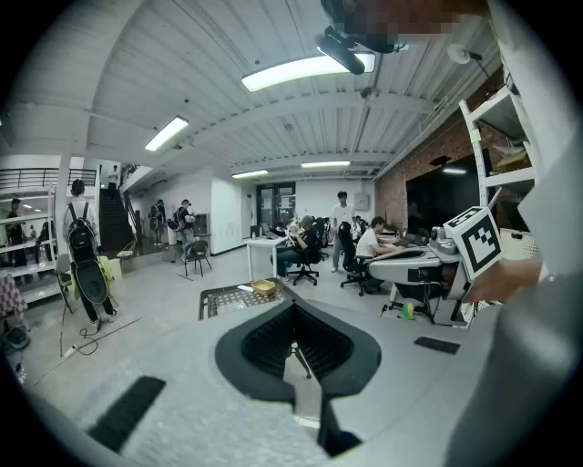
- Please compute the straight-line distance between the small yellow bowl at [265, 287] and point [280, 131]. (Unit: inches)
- 111.5 inches
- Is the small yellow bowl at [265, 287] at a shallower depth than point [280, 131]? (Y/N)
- Y
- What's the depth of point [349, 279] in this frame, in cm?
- 240.3 centimeters
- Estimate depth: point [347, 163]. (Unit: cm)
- 303.1 centimeters
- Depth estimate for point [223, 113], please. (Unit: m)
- 1.702 meters
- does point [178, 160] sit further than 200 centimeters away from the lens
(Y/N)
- Y
